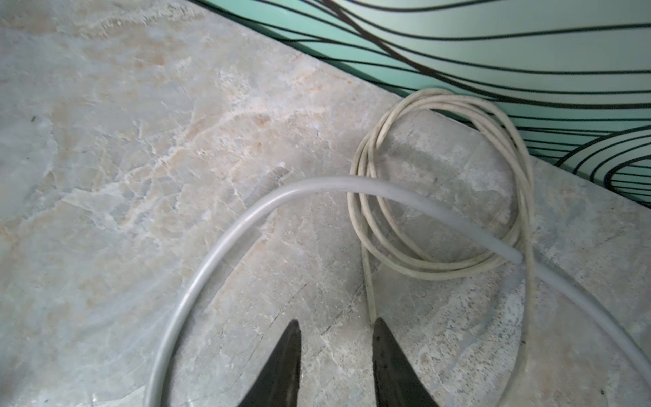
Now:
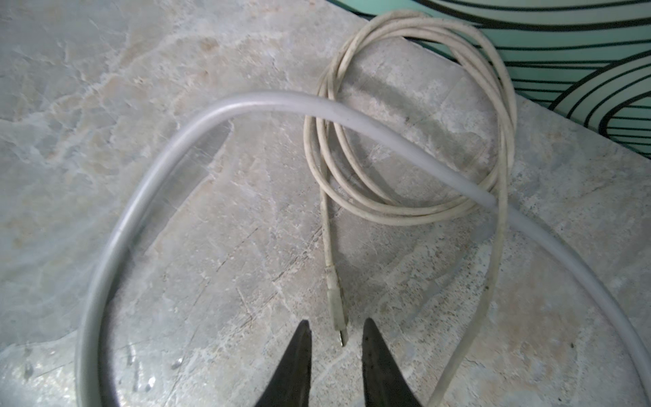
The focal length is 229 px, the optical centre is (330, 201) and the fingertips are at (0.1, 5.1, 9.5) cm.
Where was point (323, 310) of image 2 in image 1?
[368, 362]
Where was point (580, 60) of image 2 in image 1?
[584, 129]
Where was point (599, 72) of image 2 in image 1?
[602, 138]
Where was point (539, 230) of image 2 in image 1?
[561, 279]
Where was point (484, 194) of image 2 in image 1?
[511, 251]
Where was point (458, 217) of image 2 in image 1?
[487, 270]
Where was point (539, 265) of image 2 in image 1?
[563, 312]
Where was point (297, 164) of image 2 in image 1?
[340, 223]
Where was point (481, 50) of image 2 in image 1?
[495, 118]
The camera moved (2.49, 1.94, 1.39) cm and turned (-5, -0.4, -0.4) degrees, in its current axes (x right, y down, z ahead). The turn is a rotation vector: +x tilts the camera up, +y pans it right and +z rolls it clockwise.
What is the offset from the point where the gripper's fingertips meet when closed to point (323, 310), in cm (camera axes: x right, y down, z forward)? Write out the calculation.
In image 1: (368, 362)
Lens distortion: small
With the camera's turn undone = (368, 362) rotated by (5, 0.4, 0.4) degrees = (367, 334)
Shift in x = 367 - 323 = 44 px
Pixels from centre = 367 - 330 = 37 px
Depth = (focal length * move right - pixels from centre * move ahead) / shift = (229 * 2.49 - 37 * 1.39) / 44 = (570.21 - 51.43) / 44 = 518.78 / 44 = 11.8 cm
Right of the camera: about -0.4 cm
Down from the camera: about 5.3 cm
Offset = (right, down, depth) - fingertips = (-0.4, 5.3, 11.8) - (0.1, 5.1, 9.5) = (-0.5, 0.2, 2.3) cm
Between the fingers? no
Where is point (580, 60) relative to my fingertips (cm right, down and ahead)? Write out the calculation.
In image 1: (584, 129)
Lens distortion: small
With the camera's turn undone = (584, 129) rotated by (5, 0.4, 0.4) degrees = (596, 108)
Shift in y = 108 - 60 = 48 px
Pixels from centre = 108 - 201 = -93 px
Depth = (focal length * move down - pixels from centre * move ahead) / shift = (229 * 1.94 - (-93) * 1.39) / 48 = (444.26 - (-129.27)) / 48 = 573.53 / 48 = 11.9 cm
Right of the camera: about 13.0 cm
Down from the camera: about -6.9 cm
Offset = (right, down, depth) - fingertips = (13.0, -6.9, 11.9) - (0.1, 5.1, 9.5) = (12.9, -12.0, 2.4) cm
Between the fingers? no
